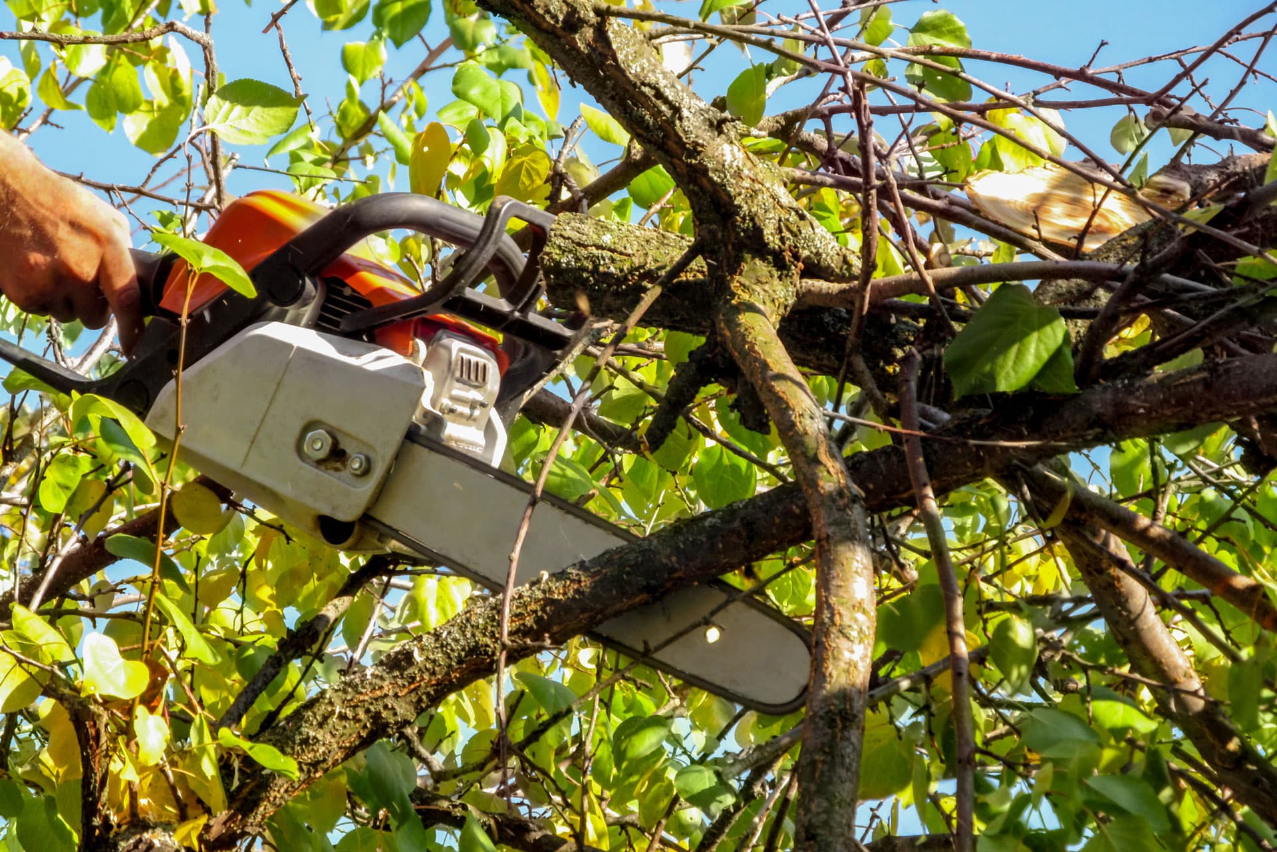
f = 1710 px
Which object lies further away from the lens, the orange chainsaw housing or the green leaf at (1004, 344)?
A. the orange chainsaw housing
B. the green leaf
A
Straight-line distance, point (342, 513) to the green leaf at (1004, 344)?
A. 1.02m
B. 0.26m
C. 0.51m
C
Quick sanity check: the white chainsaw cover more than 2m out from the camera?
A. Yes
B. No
B
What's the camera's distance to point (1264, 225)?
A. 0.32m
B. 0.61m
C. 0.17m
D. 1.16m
D
